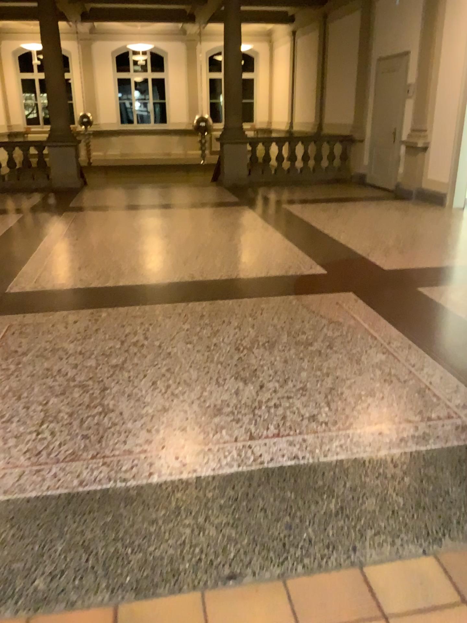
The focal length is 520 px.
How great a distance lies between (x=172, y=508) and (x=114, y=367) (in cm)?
121

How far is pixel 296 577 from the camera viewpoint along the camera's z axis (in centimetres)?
161

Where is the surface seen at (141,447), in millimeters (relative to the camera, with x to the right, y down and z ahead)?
(-394, 616, 2238)

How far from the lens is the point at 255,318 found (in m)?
3.63

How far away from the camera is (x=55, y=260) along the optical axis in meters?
4.90

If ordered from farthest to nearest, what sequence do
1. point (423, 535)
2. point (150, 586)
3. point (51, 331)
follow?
point (51, 331), point (423, 535), point (150, 586)

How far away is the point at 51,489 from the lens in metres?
2.01

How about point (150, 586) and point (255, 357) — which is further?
point (255, 357)

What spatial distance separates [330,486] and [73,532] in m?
0.95

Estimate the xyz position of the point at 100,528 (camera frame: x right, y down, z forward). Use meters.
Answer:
(-0.46, 0.78, 1.80)

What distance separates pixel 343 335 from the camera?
3340mm

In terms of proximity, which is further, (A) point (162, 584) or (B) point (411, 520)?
(B) point (411, 520)

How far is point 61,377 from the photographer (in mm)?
2852

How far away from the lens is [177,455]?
219 cm

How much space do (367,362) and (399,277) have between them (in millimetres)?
1694

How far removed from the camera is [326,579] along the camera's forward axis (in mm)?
1593

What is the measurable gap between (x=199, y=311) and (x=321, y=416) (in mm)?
1542

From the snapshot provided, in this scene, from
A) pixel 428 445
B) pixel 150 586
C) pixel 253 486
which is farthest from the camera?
pixel 428 445

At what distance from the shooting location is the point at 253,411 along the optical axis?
250 centimetres

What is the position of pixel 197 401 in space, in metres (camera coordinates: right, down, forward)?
(-0.18, 0.48, 2.59)

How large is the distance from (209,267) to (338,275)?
1.17m

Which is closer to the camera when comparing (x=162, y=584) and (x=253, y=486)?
(x=162, y=584)

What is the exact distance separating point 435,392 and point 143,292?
7.57ft
